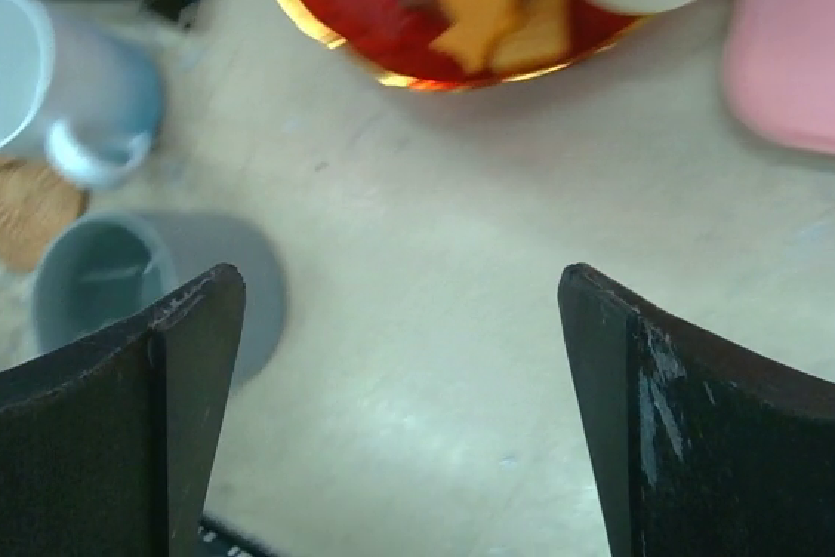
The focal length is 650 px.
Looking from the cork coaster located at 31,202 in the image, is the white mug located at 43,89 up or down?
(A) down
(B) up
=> B
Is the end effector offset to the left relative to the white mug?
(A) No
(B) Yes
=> A
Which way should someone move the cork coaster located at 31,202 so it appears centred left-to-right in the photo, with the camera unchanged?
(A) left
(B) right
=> B
